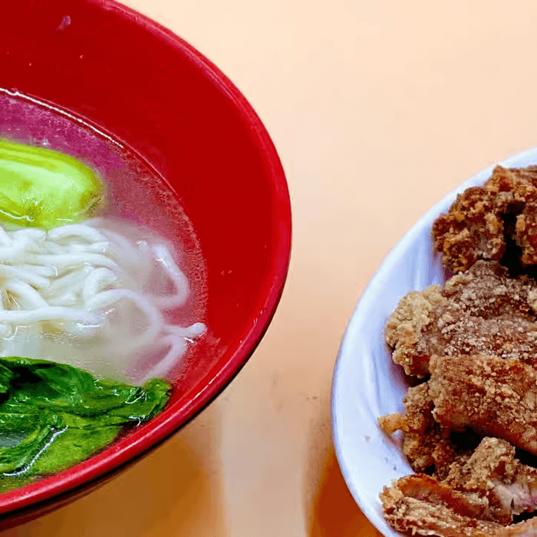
i need the depth for the fried meat piece at pixel (423, 433)
1: 11 in
2: 18 in
=> 2
